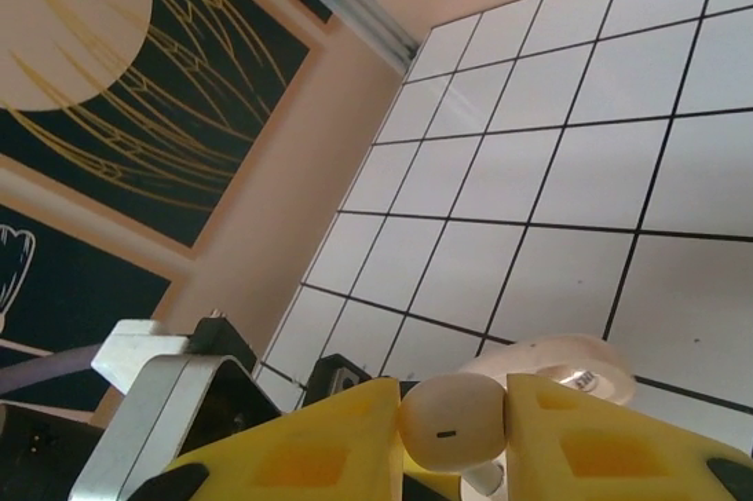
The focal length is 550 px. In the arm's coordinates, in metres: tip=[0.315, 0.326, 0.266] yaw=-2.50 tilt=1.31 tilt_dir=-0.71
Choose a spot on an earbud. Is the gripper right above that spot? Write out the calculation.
Earbud: at (450, 421)
Where the gripper would land: (452, 407)
Offset right in the picture ~ 0.003 m
Offset up in the picture ~ -0.005 m
Picture right, in the arm's axes = (cos(yaw), sin(yaw)) = (cos(-2.50), sin(-2.50)) = (-0.801, -0.598)
Picture up, in the arm's axes = (-sin(yaw), cos(yaw)) = (0.598, -0.801)
Move = offset right * picture right + offset up * picture up = 0.003 * (-0.801, -0.598) + (-0.005) * (0.598, -0.801) = (-0.005, 0.002) m
Target = tip + move = (0.315, 0.326) + (-0.005, 0.002) = (0.310, 0.328) m
Distance to move = sqrt((-0.005)**2 + 0.002**2) = 0.005 m
Lined up (within 0.02 m)? 0.005 < 0.02, so yes
